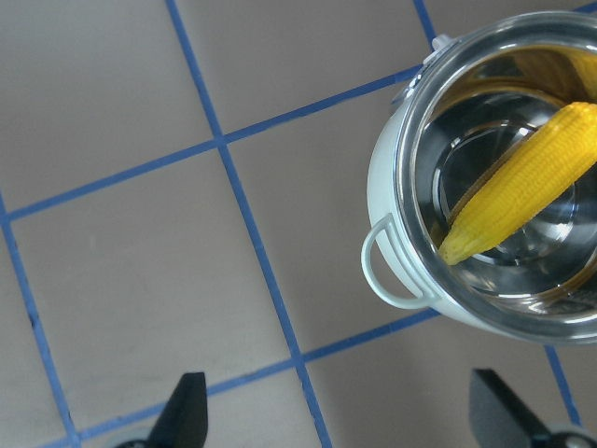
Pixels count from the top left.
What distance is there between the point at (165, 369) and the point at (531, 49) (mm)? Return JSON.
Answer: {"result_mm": 433}
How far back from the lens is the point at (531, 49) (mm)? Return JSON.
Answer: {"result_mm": 329}
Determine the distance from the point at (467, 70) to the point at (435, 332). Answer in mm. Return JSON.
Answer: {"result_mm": 248}
